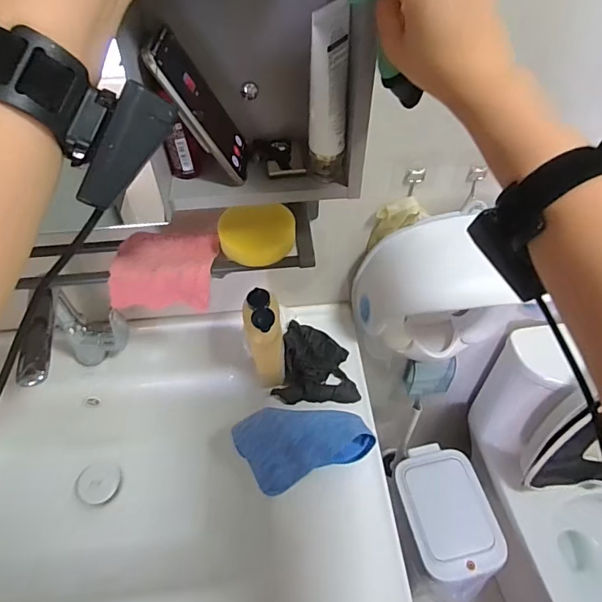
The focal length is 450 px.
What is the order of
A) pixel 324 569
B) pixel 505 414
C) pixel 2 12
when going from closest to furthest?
pixel 2 12
pixel 324 569
pixel 505 414

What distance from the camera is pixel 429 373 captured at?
1.191m

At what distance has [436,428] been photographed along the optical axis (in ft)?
4.234

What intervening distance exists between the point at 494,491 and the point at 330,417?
28.62 inches

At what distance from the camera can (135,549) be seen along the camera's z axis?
2.644ft

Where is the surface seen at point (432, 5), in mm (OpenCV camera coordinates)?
(81, -182, 263)

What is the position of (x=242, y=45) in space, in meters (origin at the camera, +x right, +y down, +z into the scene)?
(-0.061, -0.267, 0.448)

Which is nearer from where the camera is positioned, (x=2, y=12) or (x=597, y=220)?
(x=2, y=12)

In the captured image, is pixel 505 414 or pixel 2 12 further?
pixel 505 414

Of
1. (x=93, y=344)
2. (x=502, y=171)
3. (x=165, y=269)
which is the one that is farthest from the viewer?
(x=93, y=344)

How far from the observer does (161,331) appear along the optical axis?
2.735 feet

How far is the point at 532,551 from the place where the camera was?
1.059 metres

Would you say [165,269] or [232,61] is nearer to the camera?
[232,61]

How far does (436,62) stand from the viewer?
0.280 meters

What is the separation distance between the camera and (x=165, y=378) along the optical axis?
843 millimetres

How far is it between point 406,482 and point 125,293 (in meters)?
0.887

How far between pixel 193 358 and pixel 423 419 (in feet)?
2.450

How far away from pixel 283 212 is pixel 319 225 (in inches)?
16.91

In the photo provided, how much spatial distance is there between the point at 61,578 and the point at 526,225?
2.875 ft

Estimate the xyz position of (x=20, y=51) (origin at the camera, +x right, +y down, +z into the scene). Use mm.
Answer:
(-124, -111, 191)

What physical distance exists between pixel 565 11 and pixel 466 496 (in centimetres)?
104.4

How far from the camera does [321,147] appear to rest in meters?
0.470

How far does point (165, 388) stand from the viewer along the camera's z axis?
0.843m
